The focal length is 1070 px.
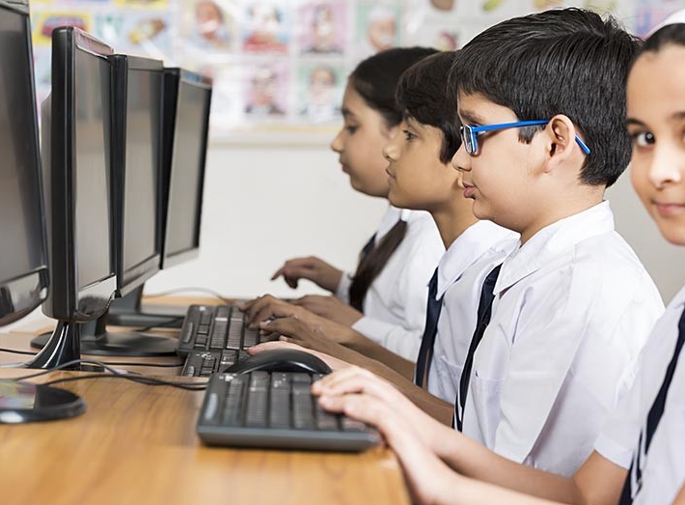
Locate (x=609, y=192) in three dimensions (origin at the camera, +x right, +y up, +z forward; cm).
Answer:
(83, 19, 335)

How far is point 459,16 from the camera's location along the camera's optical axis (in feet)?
11.3

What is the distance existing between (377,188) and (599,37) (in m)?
1.13

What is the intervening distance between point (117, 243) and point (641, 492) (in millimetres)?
899

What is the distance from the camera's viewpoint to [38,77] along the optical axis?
3347 millimetres

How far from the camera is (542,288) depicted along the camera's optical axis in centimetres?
140

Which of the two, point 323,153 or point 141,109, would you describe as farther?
point 323,153

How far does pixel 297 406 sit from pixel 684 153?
0.44m

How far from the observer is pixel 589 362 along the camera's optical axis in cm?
132

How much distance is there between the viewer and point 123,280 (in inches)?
65.6

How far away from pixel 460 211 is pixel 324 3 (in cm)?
158

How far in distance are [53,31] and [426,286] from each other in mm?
1127

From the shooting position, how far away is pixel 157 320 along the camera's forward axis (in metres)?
2.22

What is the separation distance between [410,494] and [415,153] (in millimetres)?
1187

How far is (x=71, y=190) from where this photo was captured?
1278 millimetres

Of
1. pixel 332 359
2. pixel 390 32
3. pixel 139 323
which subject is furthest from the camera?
pixel 390 32

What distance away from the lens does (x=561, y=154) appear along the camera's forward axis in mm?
1474

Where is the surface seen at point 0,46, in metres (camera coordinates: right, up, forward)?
(-0.36, 0.22, 1.14)

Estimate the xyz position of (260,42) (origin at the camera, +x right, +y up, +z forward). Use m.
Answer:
(-0.26, 0.67, 3.44)

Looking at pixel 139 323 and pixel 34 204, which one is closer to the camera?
pixel 34 204

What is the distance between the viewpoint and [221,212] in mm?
3524

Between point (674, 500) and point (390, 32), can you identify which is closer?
point (674, 500)

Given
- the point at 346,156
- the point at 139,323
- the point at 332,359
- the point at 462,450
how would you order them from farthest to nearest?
the point at 346,156 > the point at 139,323 > the point at 332,359 > the point at 462,450
